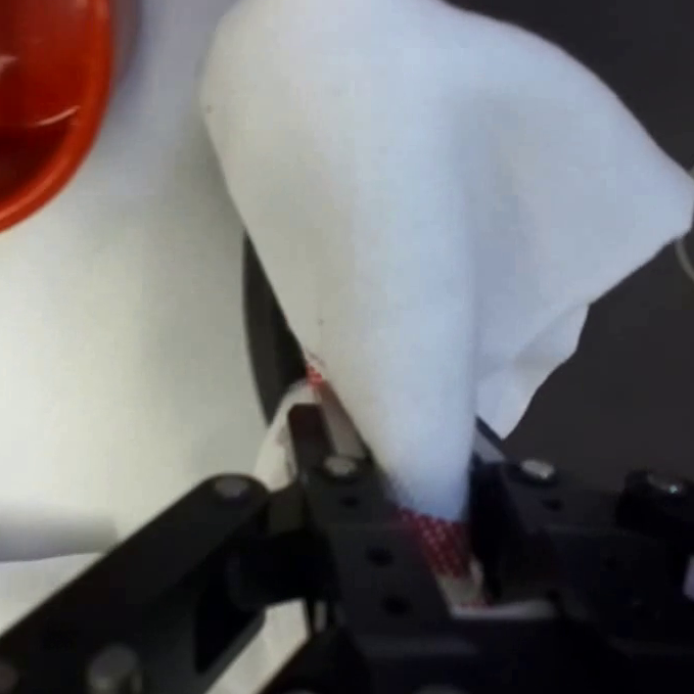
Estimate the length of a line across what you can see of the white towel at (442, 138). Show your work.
Physical size ≈ 7.0 cm
Edge pixels: (293, 329), (526, 33)
Size in the image = √((526 - 293)² + (329 - 33)²) = 377 px
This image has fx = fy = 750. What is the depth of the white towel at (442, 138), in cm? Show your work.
Depth = focal length × physical size / size in the image = 750 × 7.0 / 377 = 13.9 cm
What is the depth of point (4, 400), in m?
0.276
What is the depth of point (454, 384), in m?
0.136
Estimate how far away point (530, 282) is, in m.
0.151
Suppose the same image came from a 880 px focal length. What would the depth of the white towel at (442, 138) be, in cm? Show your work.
Depth = focal length × physical size / size in the image = 880 × 7.0 / 377 = 16.3 cm
